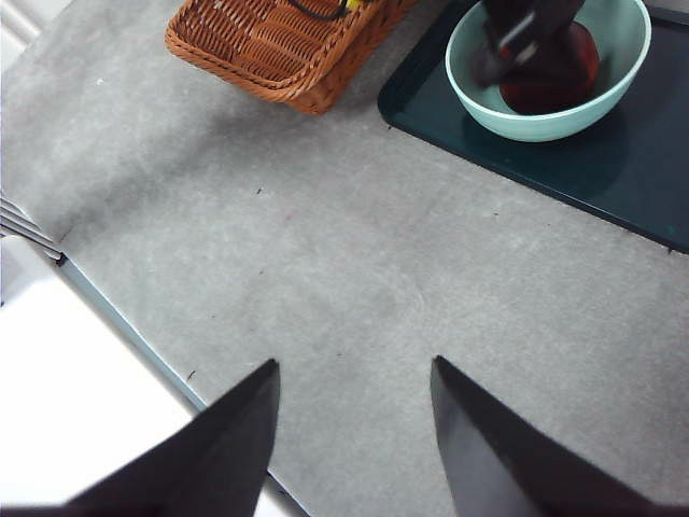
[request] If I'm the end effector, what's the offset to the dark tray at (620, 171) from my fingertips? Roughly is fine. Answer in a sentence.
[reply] That's 172 millimetres to the right, 10 millimetres up and 208 millimetres forward.
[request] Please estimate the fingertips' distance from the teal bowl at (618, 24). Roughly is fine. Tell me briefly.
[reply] approx 306 millimetres
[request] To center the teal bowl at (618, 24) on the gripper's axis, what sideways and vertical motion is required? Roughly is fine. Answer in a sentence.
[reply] To center the teal bowl at (618, 24) on the tool axis, the gripper moves 168 millimetres to the right and 98 millimetres up.
